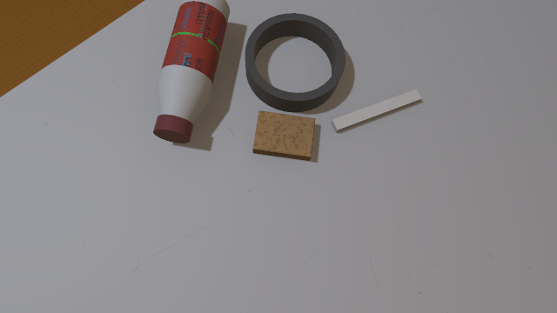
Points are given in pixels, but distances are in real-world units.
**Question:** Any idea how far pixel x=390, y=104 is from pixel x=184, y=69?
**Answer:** 18.7 centimeters

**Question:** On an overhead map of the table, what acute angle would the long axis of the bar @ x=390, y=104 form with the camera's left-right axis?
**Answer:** 22 deg

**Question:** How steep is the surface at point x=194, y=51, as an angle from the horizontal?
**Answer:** 18 deg

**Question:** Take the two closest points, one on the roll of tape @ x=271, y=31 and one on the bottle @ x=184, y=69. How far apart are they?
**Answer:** 2.2 centimeters

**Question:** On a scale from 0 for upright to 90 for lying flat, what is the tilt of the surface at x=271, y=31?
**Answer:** 1 deg

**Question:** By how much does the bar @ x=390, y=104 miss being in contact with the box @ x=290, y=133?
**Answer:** 1.6 centimeters

